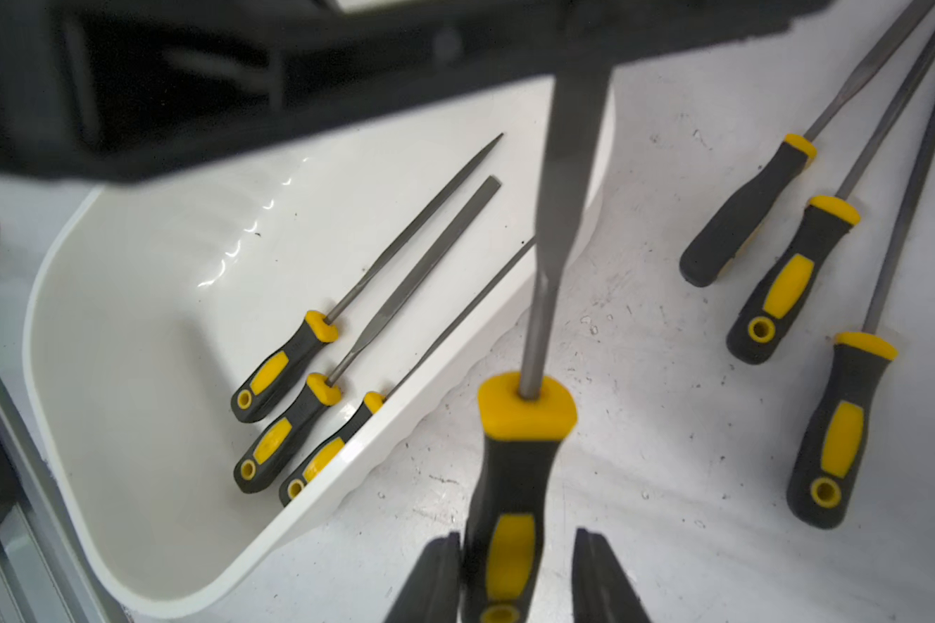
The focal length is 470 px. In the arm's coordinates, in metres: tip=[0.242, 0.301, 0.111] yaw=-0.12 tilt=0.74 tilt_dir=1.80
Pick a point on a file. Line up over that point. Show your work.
File: pixel (517, 455)
Going straight down, the gripper lands at: (523, 561)
Gap right in the image ~ 0.005 m
Gap up in the image ~ 0.021 m
Image right, in the arm's axes = (cos(yaw), sin(yaw)) = (cos(-0.12), sin(-0.12)) = (0.993, -0.120)
Image up, in the arm's axes = (-sin(yaw), cos(yaw)) = (0.120, 0.993)
Move = gap right * image right + gap up * image up = 0.005 * (0.993, -0.120) + 0.021 * (0.120, 0.993) = (0.007, 0.020) m
New position = tip + move = (0.242, 0.301) + (0.007, 0.020) = (0.249, 0.321) m
Length of the move = sqrt(0.007**2 + 0.020**2) = 0.021 m
Lined up before the move (within 0.02 m)? 0.021 >= 0.02, so no
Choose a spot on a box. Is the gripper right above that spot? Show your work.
Box: pixel (135, 345)
Going straight down, the gripper lands at: (523, 561)
Gap right in the image ~ -0.224 m
Gap up in the image ~ 0.056 m
Image right, in the arm's axes = (cos(yaw), sin(yaw)) = (cos(-0.12), sin(-0.12)) = (0.993, -0.120)
Image up, in the arm's axes = (-sin(yaw), cos(yaw)) = (0.120, 0.993)
Move = gap right * image right + gap up * image up = -0.224 * (0.993, -0.120) + 0.056 * (0.120, 0.993) = (-0.216, 0.082) m
New position = tip + move = (0.242, 0.301) + (-0.216, 0.082) = (0.026, 0.383) m
Length of the move = sqrt((-0.216)**2 + 0.082**2) = 0.231 m
Lined up (within 0.02 m)? 0.231 >= 0.02, so no
